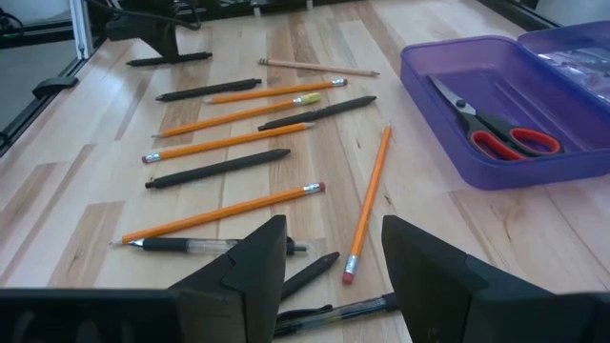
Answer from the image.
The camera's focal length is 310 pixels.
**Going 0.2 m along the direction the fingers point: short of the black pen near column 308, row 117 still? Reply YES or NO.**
YES

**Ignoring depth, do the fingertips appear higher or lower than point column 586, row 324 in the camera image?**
higher

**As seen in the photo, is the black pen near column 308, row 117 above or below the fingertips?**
above

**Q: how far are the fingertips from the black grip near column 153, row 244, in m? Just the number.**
0.192

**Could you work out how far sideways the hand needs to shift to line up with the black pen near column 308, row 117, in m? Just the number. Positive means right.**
-0.009

